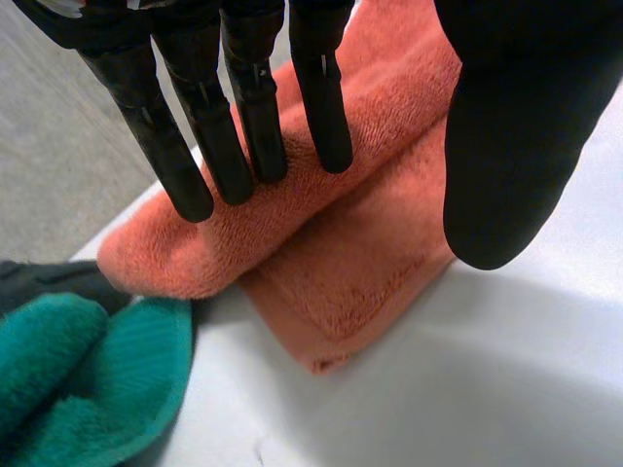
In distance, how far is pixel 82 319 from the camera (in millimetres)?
169

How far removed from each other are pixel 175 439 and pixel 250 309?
6.2cm

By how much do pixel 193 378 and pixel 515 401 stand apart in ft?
0.42

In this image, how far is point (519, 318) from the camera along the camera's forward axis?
12.6 centimetres

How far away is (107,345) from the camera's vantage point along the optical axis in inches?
7.07

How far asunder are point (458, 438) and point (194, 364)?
0.389 feet

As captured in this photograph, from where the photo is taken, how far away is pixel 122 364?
174 millimetres

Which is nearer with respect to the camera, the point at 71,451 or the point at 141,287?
the point at 71,451

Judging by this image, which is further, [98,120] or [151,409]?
[98,120]

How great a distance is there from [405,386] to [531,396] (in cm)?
3.6

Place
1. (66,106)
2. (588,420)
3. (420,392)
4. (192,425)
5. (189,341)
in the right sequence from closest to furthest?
(588,420) < (420,392) < (192,425) < (189,341) < (66,106)

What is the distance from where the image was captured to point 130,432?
14.9 cm

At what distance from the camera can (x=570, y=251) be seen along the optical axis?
13.3cm

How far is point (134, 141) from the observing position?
1.869ft

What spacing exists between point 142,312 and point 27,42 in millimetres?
489

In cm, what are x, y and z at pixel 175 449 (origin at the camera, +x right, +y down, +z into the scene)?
(-5.3, 8.2, 14.7)

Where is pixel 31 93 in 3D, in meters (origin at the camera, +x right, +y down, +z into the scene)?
(-0.363, -0.185, 0.489)

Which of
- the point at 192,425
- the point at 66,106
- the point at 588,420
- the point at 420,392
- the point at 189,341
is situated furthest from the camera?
the point at 66,106

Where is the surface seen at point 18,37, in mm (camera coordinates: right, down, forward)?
(-368, -250, 475)

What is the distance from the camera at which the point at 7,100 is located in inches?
18.72

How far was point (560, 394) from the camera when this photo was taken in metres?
0.11

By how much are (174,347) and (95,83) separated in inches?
19.75

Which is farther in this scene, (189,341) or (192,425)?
(189,341)
